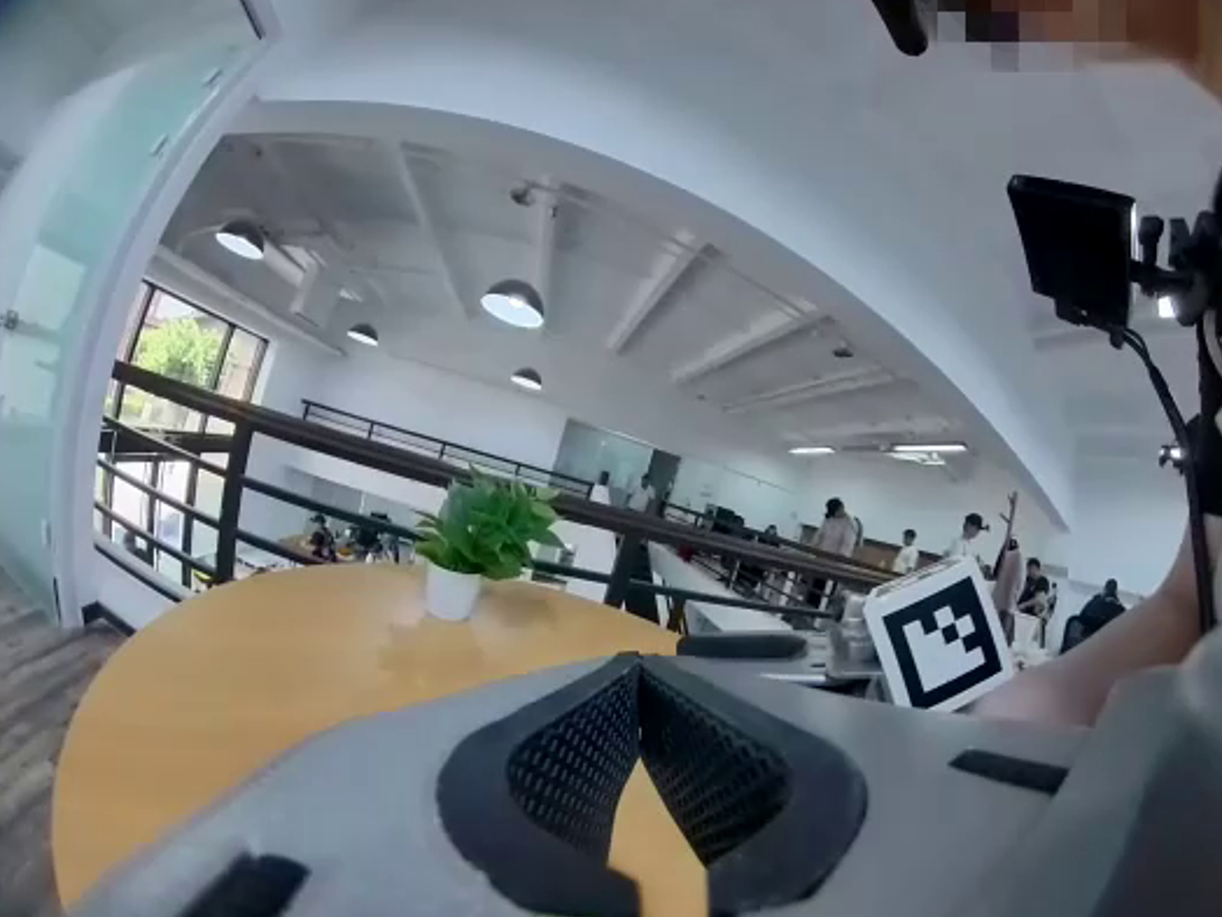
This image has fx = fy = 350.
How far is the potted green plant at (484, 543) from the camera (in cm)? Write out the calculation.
Actual span ≈ 17.8 cm
Endpoints: (447, 498), (512, 578)
Span in pixels = √((512 - 447)² + (578 - 498)²) = 103 px
Distance = focal length × actual span / span in pixels = 350 × 17.8 / 103 = 60.5 cm
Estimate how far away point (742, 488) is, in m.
7.041
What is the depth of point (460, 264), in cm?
449.3
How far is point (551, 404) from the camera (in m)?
6.581
